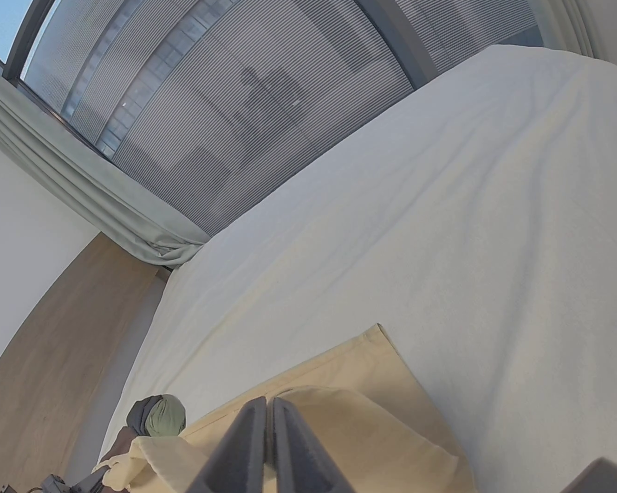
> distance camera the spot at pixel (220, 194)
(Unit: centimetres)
It's about 119.2 cm away.
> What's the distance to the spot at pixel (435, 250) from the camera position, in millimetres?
I'd say 334 mm.
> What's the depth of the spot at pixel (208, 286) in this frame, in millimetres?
Depth: 761 mm.
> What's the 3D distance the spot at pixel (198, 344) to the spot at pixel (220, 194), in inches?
Somewhere around 33.8 in.
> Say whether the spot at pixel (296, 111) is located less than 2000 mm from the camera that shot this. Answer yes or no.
Yes
